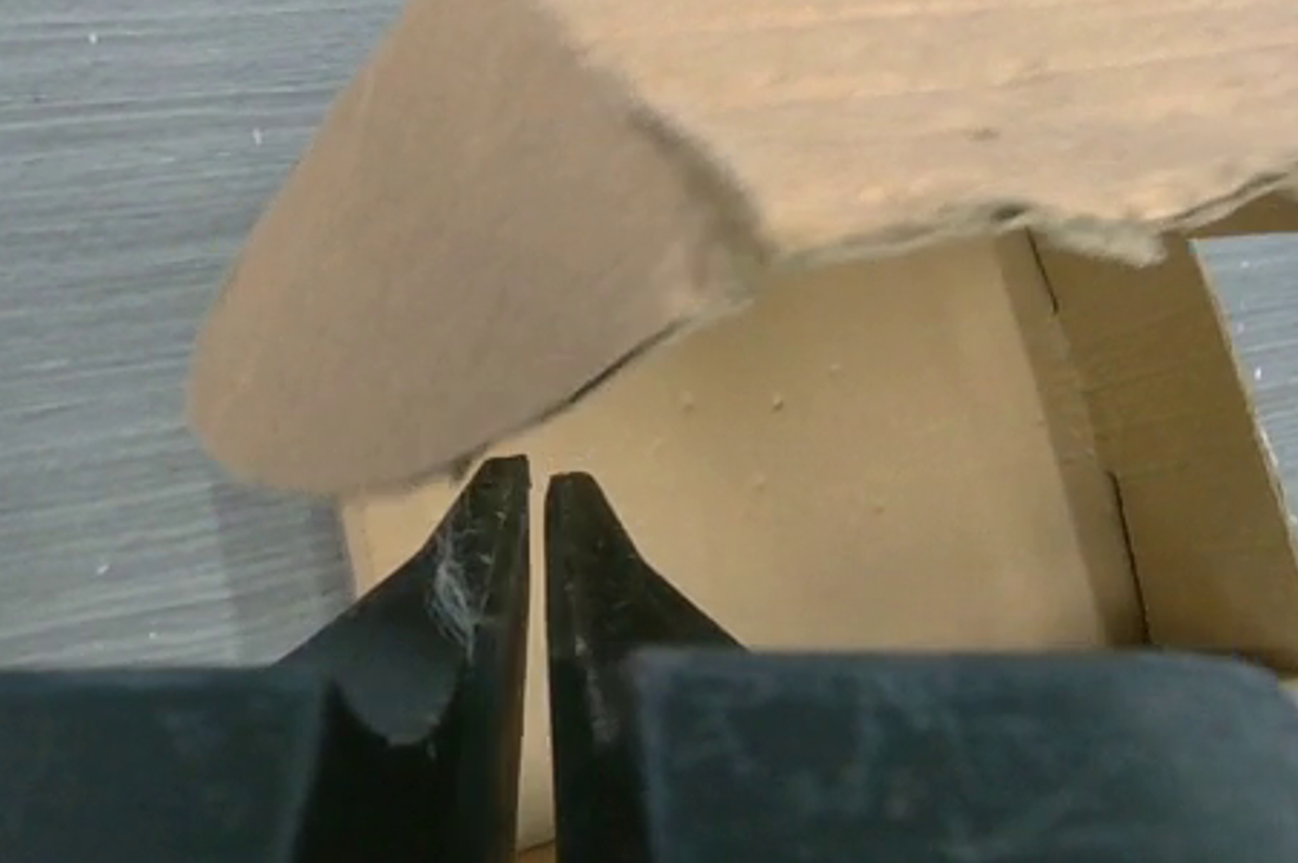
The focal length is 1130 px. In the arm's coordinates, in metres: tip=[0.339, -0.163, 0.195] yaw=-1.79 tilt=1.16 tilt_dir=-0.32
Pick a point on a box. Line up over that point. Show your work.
Box: at (859, 424)
Going straight down, the gripper lands at: (377, 569)
Offset right in the image ≈ 0.152 m
Offset up in the image ≈ 0.050 m
Image right, in the arm's axes = (cos(yaw), sin(yaw)) = (cos(-1.79), sin(-1.79)) = (-0.217, -0.976)
Image up, in the arm's axes = (-sin(yaw), cos(yaw)) = (0.976, -0.217)
Move = offset right × image right + offset up × image up = 0.152 × (-0.217, -0.976) + 0.050 × (0.976, -0.217) = (0.016, -0.159) m
Target = tip + move = (0.339, -0.163) + (0.016, -0.159) = (0.355, -0.322) m
Distance to move = √(0.016² + (-0.159)²) = 0.160 m
Lined up before the move (within 0.02 m)? 0.160 ≥ 0.02, so no
